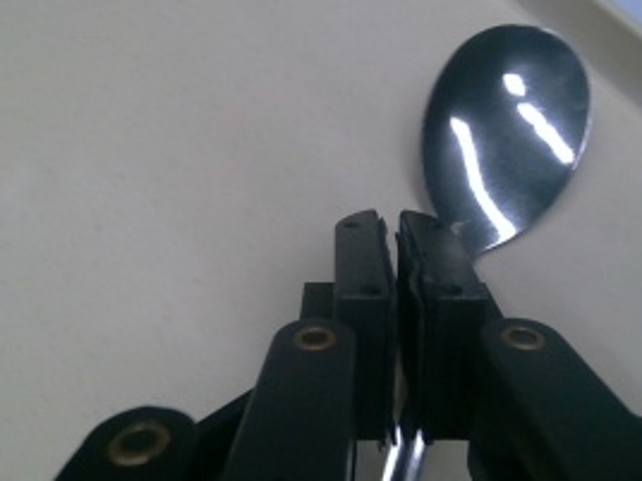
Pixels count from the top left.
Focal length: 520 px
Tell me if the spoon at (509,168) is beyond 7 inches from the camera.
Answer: No.
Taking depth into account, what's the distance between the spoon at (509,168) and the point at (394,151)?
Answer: 1.4 inches.
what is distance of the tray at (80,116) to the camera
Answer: 5.3 inches.
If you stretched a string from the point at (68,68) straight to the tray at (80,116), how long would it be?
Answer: 0.7 inches.
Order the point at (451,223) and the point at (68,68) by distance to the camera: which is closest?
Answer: The point at (451,223).
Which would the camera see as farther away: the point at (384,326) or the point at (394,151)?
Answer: The point at (394,151).
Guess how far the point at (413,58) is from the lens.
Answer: 5.3 inches.
